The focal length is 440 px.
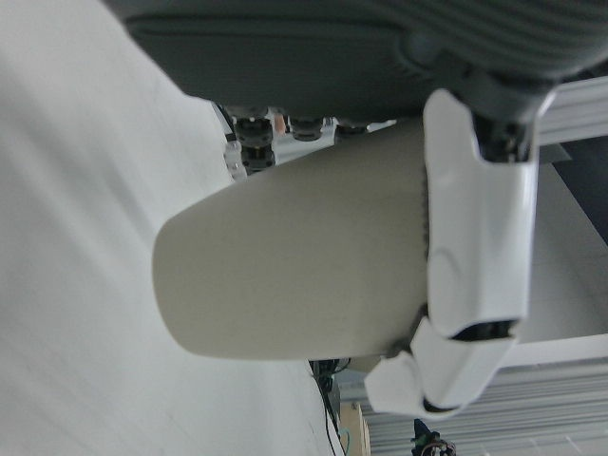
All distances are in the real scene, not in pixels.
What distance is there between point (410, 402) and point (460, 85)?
2.72 inches

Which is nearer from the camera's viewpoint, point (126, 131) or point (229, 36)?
point (229, 36)

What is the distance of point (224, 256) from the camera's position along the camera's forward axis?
11.9cm

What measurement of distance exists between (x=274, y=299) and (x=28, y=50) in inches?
7.93

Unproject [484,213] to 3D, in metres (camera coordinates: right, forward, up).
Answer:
(0.030, 0.073, 0.002)

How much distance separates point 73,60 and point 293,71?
0.760 feet

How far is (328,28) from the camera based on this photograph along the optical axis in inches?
2.89

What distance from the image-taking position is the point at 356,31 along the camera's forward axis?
0.241ft

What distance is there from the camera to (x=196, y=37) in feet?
0.257

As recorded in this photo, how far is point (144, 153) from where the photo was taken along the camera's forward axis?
1.078 ft

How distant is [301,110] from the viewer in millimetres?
100

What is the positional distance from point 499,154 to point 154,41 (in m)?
0.064

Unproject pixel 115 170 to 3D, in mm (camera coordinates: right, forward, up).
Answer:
(-120, 276, 35)

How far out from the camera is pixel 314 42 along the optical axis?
3.00 inches

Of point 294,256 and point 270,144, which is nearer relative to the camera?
point 294,256

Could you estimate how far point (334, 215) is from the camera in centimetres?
10.6

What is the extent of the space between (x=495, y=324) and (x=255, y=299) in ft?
0.196

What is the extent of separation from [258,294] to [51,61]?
207mm

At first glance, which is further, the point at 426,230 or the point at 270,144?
the point at 270,144

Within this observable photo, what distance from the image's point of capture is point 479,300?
0.076m

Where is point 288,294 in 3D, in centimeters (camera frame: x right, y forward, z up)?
(-0.4, 11.2, -1.8)

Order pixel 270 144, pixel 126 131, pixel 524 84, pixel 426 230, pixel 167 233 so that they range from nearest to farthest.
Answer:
pixel 524 84
pixel 426 230
pixel 167 233
pixel 270 144
pixel 126 131

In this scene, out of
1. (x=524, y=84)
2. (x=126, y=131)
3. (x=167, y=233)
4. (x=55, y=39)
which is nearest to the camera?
(x=524, y=84)
